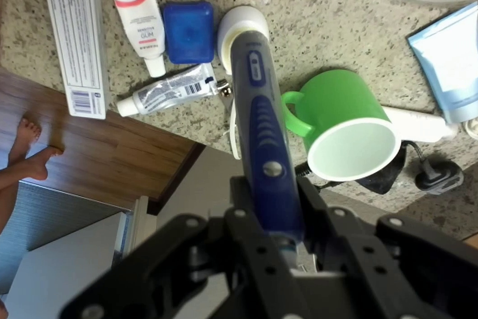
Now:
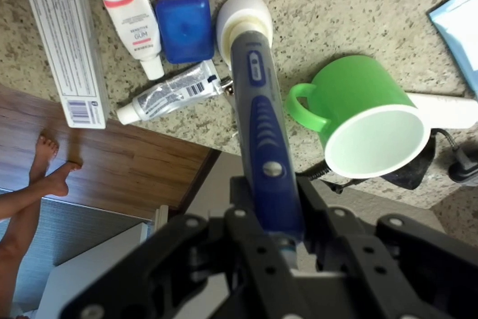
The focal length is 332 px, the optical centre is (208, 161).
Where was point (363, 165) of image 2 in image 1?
[341, 169]
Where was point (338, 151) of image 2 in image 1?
[319, 155]
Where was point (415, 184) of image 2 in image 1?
[386, 189]
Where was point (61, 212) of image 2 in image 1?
[39, 197]
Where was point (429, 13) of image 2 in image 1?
[408, 38]
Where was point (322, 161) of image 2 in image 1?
[304, 163]
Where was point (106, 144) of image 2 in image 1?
[90, 131]
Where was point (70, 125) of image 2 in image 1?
[71, 113]
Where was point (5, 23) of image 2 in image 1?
[17, 12]
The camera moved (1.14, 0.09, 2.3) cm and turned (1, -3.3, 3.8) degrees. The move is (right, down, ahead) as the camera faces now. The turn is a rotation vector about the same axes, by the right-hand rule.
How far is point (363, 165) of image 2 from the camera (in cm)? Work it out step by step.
Same point in image 1: (341, 169)
Lens distortion: small
Without the rotation = (341, 169) rotated by (-1, 3.3, -3.8) degrees = (364, 165)
Parallax in x = 364 - 363 = 1 px, too small to triangulate
Depth by eye ≈ 27.7 cm
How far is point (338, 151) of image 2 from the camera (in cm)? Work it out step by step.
Same point in image 1: (319, 155)
Lens distortion: small
Without the rotation = (319, 155) rotated by (-1, 3.3, -3.8) degrees = (340, 153)
Parallax in x = 340 - 338 = 2 px, too small to triangulate
Depth by eye ≈ 26.4 cm
